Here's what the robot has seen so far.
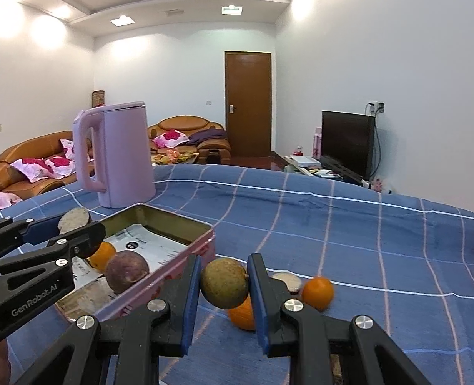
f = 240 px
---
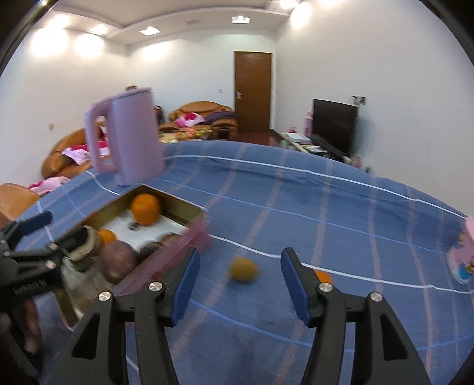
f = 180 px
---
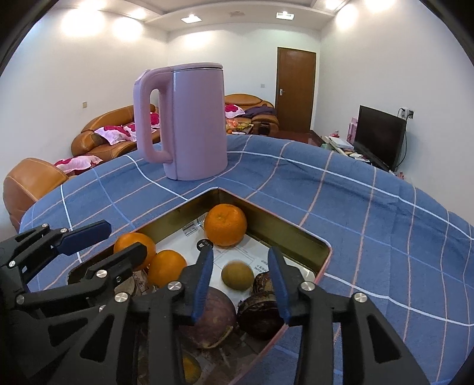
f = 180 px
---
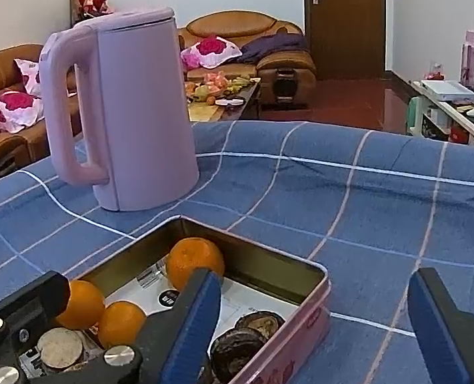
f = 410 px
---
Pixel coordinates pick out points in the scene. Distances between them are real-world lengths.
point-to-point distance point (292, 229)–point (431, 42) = 122.3 inches
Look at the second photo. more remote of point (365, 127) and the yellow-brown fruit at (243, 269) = Point (365, 127)
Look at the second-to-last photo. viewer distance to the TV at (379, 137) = 46.8 inches
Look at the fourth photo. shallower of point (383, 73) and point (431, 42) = Point (431, 42)
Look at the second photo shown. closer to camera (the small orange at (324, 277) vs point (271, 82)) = The small orange at (324, 277)
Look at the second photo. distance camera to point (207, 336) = 5.0 inches
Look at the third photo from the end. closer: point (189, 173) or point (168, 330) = Point (168, 330)
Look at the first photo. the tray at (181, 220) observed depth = 12.3 inches
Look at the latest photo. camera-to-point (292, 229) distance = 15.4 inches
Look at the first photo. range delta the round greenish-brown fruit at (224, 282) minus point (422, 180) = -37.3 inches
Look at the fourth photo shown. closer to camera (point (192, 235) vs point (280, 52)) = Point (192, 235)
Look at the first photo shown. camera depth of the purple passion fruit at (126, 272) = 8.0 inches
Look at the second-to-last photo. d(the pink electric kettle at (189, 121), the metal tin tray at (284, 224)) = 8.8 inches
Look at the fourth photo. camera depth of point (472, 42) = 75.4 inches
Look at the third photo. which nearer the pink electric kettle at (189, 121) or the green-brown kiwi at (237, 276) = The green-brown kiwi
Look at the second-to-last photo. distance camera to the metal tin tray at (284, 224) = 6.7 inches
